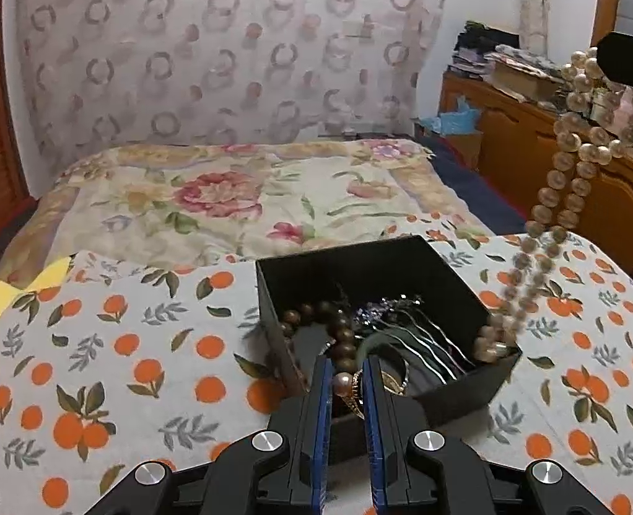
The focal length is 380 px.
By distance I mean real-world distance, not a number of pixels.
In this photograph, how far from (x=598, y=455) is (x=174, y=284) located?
1.179 ft

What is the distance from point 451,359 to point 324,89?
6.503 ft

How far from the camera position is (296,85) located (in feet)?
6.291

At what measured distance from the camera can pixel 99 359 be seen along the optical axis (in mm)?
241

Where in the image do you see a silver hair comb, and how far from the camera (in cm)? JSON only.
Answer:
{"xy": [410, 331], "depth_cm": 25.6}

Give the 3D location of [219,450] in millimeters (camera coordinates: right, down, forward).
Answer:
(-58, 111, 197)

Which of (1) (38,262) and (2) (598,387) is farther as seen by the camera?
(1) (38,262)

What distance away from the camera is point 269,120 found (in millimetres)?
1993

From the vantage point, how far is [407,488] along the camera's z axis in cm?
6.7

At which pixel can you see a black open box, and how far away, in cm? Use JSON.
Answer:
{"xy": [463, 390], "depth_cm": 18.8}

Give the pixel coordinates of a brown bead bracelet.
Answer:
(323, 325)

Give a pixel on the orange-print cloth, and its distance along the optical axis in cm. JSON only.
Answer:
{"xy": [131, 346], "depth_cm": 25.5}

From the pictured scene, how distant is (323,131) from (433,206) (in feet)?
4.109

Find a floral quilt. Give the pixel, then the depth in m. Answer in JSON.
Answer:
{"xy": [237, 197], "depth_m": 1.042}

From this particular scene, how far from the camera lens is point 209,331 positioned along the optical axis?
273mm

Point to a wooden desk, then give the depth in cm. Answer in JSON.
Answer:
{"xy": [626, 197], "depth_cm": 103.8}

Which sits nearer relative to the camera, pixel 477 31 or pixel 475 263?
pixel 475 263

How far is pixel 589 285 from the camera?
1.117 feet

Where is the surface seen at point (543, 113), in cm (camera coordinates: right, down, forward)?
(98.3, -65.0, 137.8)

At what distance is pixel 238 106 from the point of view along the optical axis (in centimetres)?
190.3

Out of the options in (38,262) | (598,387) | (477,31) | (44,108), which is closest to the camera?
(598,387)

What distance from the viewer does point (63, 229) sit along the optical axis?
784 millimetres

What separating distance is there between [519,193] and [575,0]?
1198 millimetres
